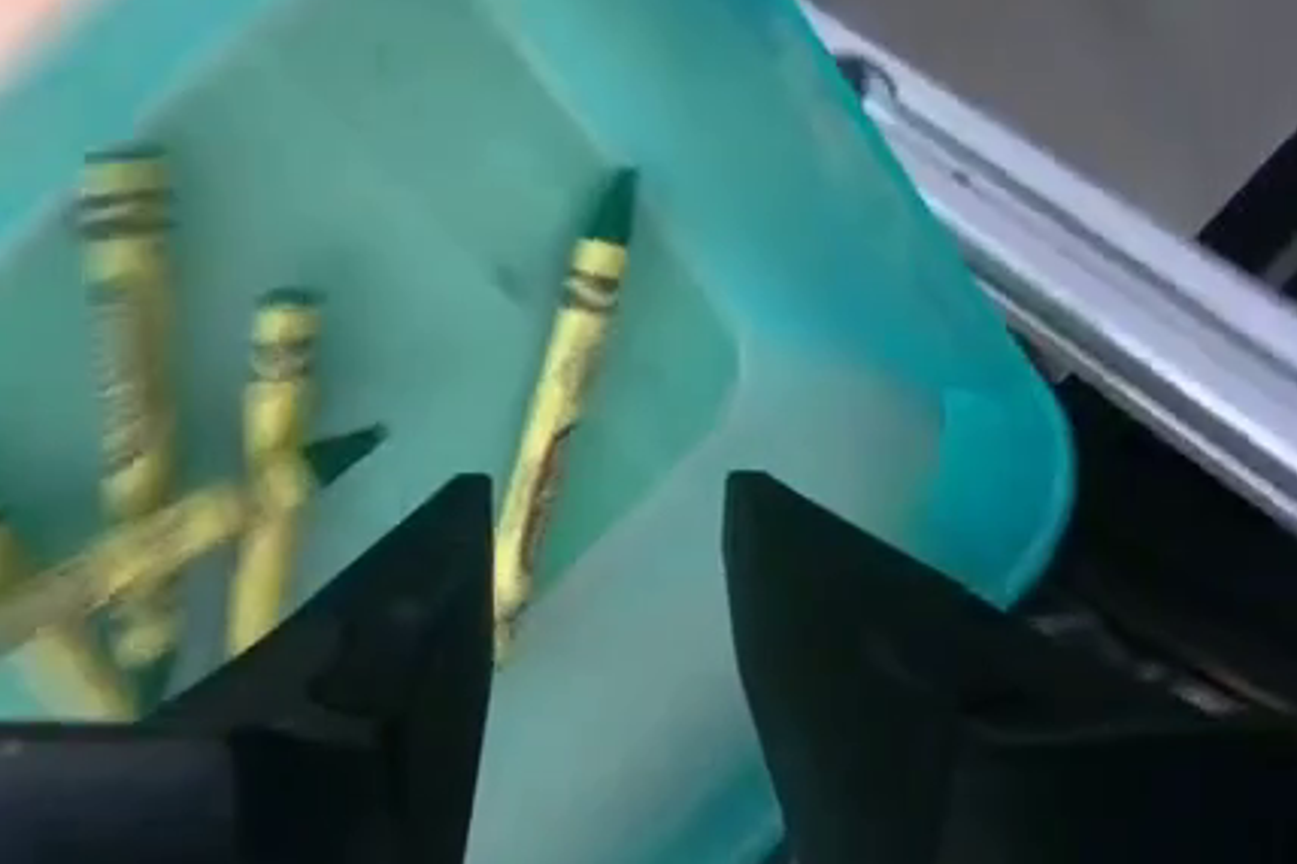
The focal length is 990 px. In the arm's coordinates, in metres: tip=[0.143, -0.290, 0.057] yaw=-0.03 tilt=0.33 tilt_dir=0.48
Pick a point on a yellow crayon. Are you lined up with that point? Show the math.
Yellow crayon: pixel (598, 259)
Where the gripper would land: (476, 394)
Error right in the image ≈ 0.020 m
Error up in the image ≈ 0.024 m
Image right, in the arm's axes = (cos(yaw), sin(yaw)) = (cos(-0.03), sin(-0.03)) = (1.000, -0.030)
Image up, in the arm's axes = (-sin(yaw), cos(yaw)) = (0.030, 1.000)
Move = error right × image right + error up × image up = 0.020 × (1.000, -0.030) + 0.024 × (0.030, 1.000) = (0.021, 0.023) m
Target = tip + move = (0.143, -0.290) + (0.021, 0.023) = (0.164, -0.267) m
Distance to move = √(0.021² + 0.023²) = 0.031 m
Lined up (within 0.02 m)? 0.031 ≥ 0.02, so no
